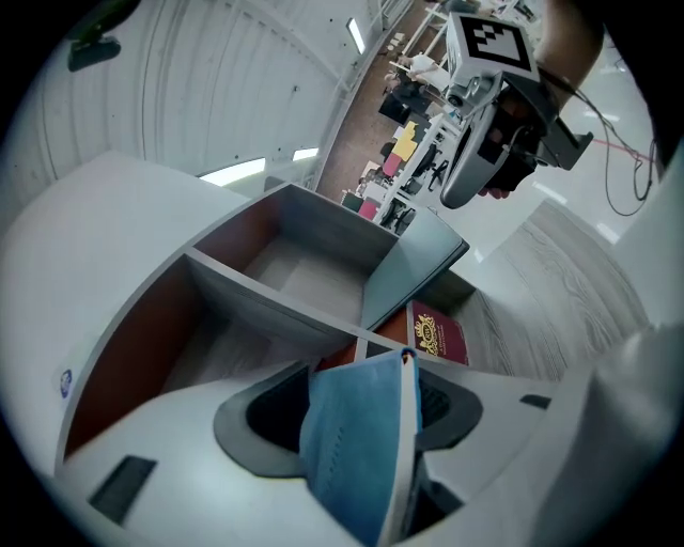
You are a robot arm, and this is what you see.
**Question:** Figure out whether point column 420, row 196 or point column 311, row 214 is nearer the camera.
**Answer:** point column 311, row 214

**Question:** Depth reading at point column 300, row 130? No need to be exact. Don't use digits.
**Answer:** two hundred sixty-eight centimetres

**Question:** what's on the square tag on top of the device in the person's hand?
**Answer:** a black and white blocky marker pattern

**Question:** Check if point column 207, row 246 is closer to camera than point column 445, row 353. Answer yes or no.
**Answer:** yes

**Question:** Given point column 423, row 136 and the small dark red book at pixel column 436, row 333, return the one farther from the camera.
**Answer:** point column 423, row 136

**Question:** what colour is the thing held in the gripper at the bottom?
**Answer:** it's blue, with a pale edge.

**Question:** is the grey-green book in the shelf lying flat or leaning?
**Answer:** it's leaning at an angle.

